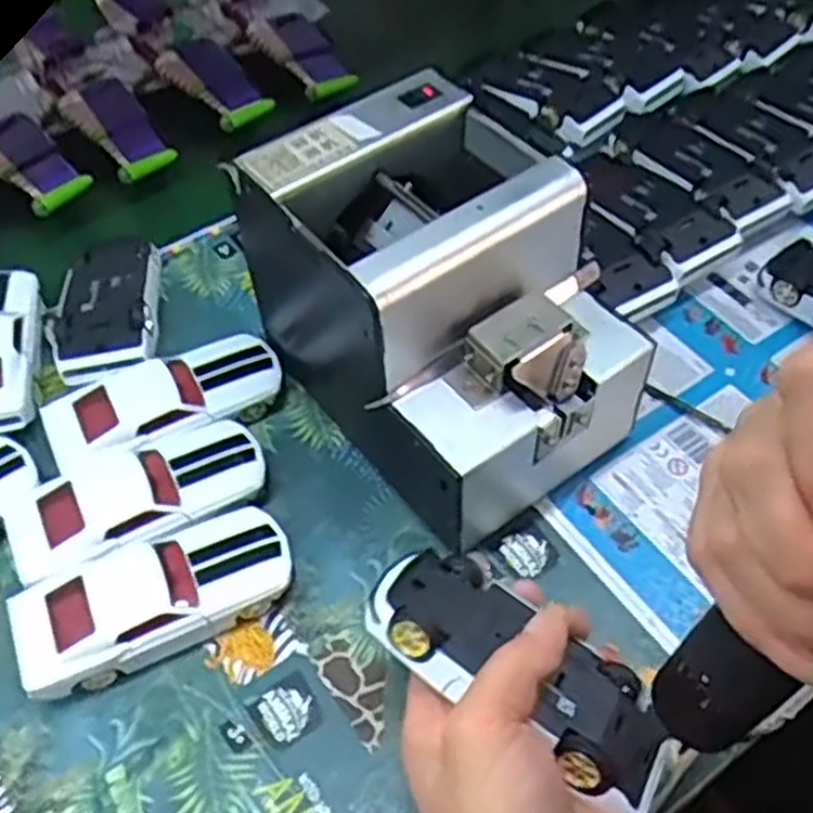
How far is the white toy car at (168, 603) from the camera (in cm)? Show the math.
Edge pixels: (16, 658), (288, 540)
Real size: about 14.2 cm
Apparent size = sqrt((288 - 16)^2 + (658 - 540)^2) = 296 px
Focal length: about 860 px
Depth = focal length * real size / apparent size = 860 * 14.2 / 296 = 41.3 cm
